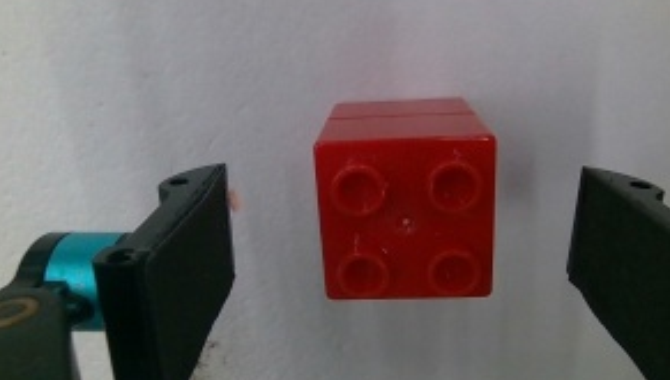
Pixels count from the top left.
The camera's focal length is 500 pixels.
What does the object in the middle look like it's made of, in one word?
Plastic
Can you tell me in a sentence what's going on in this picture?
A red toy brick with four round studs facing the camera sits on a pale surface between two black gripper fingers, with a teal part visible at the left.
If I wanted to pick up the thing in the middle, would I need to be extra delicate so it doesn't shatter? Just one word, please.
No
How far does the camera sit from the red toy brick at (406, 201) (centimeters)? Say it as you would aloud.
Eight centimetres
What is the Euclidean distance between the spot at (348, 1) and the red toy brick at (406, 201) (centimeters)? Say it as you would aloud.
Six centimetres
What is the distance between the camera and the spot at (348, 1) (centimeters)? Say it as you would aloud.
Twelve centimetres
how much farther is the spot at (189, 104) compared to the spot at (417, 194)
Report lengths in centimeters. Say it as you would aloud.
Four centimetres
